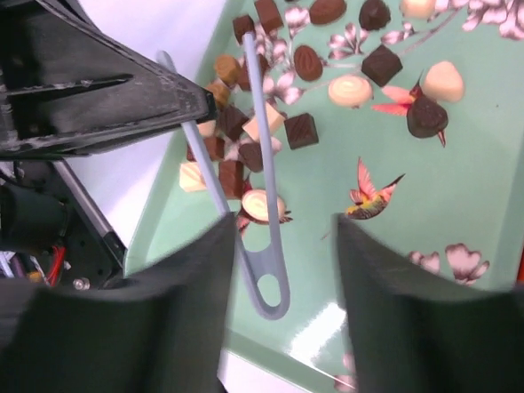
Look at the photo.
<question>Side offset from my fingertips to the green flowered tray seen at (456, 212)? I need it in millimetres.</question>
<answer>right 129 millimetres</answer>
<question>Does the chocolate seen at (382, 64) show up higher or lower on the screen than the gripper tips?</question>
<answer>higher</answer>
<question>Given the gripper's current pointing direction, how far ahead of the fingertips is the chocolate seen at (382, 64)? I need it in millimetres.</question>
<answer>approximately 181 millimetres</answer>
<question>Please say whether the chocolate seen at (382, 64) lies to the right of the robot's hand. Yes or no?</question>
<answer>yes</answer>
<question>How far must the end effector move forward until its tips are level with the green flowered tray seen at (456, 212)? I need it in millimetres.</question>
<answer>approximately 65 millimetres</answer>
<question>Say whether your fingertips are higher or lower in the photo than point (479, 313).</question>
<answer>higher</answer>
